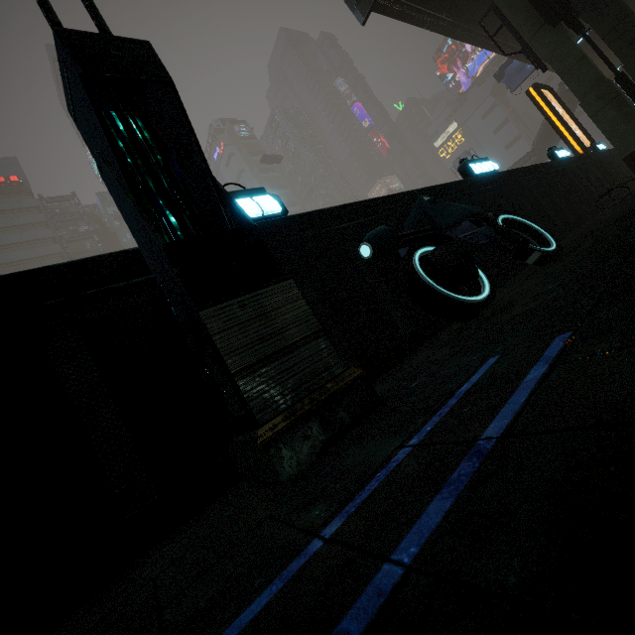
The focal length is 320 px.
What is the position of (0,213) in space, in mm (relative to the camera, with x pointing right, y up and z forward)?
(-48019, 15706, 48094)

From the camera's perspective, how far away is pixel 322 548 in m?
0.82

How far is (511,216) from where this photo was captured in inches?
180

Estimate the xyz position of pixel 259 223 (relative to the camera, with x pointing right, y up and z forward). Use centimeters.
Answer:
(-60, 98, 330)

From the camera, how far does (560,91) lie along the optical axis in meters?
35.5

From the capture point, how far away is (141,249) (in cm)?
211

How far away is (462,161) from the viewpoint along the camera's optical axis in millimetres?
6512

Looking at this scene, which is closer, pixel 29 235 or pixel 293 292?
pixel 293 292

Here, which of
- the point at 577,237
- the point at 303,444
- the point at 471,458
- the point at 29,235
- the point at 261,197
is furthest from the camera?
the point at 29,235

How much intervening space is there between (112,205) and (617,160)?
70.2 m

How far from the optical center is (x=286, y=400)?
5.60ft

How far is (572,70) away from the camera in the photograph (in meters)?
11.0

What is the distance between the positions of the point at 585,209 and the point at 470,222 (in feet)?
22.7

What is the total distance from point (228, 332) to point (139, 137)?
187 cm

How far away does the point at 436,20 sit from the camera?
49.2 ft

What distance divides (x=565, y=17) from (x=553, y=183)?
7.60 meters

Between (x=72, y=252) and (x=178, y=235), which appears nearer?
(x=178, y=235)

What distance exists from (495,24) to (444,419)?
24269mm

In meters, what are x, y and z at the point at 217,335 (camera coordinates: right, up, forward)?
(-0.53, -0.10, 1.68)

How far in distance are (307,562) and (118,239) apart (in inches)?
2759

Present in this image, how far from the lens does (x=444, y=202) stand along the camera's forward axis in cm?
383

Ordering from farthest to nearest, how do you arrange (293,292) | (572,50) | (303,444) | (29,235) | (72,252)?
1. (72,252)
2. (29,235)
3. (572,50)
4. (293,292)
5. (303,444)
